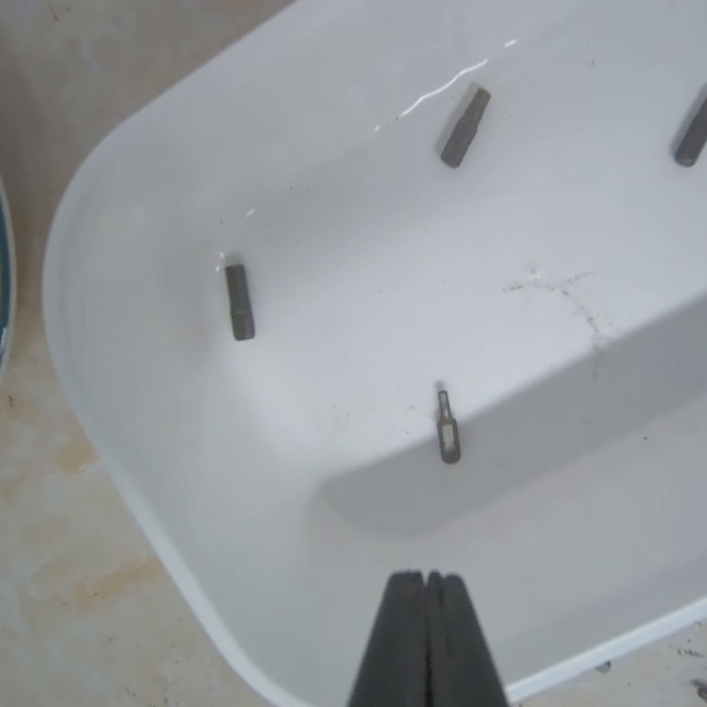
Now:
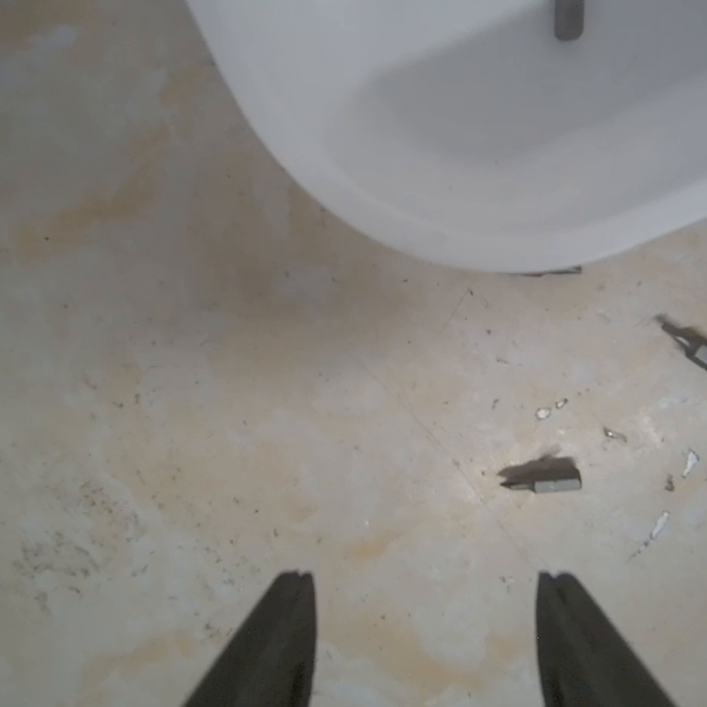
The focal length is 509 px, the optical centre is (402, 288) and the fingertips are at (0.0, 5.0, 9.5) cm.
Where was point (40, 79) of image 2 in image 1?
[89, 491]
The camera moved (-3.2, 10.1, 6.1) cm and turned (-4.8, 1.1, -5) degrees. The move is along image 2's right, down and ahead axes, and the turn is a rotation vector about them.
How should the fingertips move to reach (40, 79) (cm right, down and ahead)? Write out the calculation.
Same point in image 1: (89, 491)
Lens distortion: small, but non-square pixels can throw off triangulation
Estimated depth ≈ 14.1 cm
Right of the camera ≈ -10.1 cm
Down from the camera ≈ -5.5 cm
Offset = (right, down, depth) - fingertips = (-10.1, -5.5, 14.1) - (0.0, 5.0, 9.5) = (-10.1, -10.5, 4.6) cm
If I closed now, would that point be between the fingertips? no
